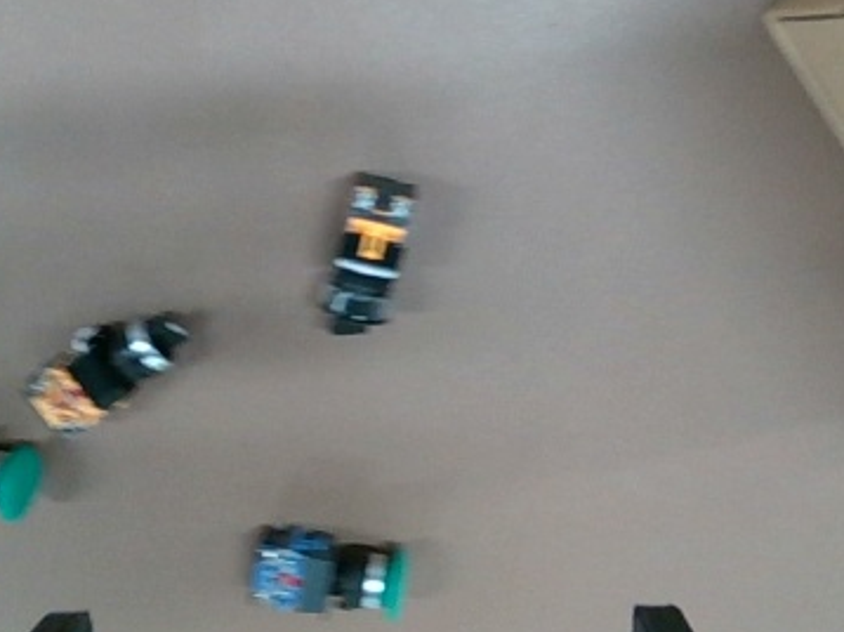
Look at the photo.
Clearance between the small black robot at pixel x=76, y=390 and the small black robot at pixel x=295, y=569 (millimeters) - 100 mm
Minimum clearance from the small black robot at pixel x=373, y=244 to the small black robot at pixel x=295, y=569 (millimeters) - 115 mm
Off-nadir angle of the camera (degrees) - 17 degrees
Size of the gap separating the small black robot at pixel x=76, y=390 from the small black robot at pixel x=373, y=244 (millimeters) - 70 mm
